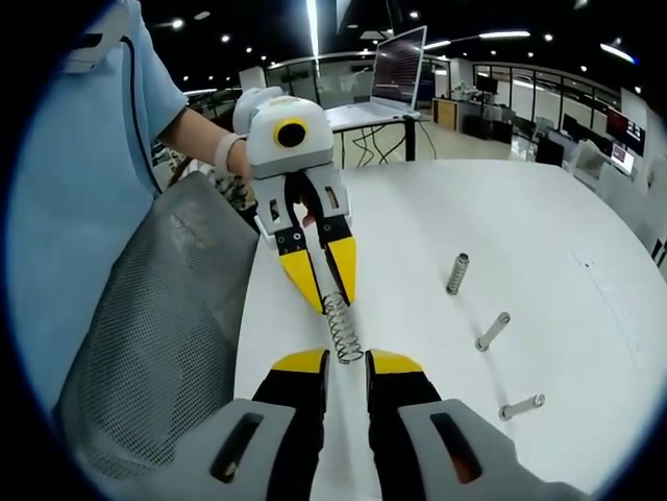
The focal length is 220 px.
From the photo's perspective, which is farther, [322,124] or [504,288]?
[504,288]

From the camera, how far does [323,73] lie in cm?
406.7

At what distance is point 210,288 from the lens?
0.262 meters

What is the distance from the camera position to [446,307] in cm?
23.3

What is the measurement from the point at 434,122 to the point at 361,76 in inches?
83.63

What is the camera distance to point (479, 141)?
3.217m

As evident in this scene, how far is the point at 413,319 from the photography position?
0.751 feet

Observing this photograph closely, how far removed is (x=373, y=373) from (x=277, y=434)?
51mm

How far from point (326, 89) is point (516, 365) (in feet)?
19.691

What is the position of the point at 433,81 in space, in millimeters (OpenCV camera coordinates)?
(2181, -4178, 3775)

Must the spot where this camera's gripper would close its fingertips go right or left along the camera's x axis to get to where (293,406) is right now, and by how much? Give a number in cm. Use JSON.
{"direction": "left", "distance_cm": 2.0}

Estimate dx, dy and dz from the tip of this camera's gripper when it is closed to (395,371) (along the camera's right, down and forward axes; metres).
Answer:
(0.019, -0.012, -0.042)

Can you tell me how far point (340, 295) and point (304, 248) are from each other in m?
0.043

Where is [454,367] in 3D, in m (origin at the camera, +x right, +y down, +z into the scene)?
(0.112, 0.112, 0.179)

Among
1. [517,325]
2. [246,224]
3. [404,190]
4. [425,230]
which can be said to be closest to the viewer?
[517,325]

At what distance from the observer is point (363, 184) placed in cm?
48.8

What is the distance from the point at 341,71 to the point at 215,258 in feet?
19.295

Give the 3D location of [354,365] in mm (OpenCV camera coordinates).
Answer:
(12, 110, 200)

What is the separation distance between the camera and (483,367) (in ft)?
0.560

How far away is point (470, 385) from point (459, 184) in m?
0.441

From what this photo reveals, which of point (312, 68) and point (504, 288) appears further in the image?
point (312, 68)

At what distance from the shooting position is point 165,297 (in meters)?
0.193

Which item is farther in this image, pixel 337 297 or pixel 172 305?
pixel 172 305

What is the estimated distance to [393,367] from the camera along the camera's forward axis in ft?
0.283

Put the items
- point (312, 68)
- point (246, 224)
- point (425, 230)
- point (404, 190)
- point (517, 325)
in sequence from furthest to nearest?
point (312, 68)
point (404, 190)
point (246, 224)
point (425, 230)
point (517, 325)

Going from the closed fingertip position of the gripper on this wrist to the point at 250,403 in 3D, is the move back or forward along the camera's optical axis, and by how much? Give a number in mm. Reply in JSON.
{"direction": "back", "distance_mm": 70}

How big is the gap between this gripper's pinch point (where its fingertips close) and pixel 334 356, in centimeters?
9.6
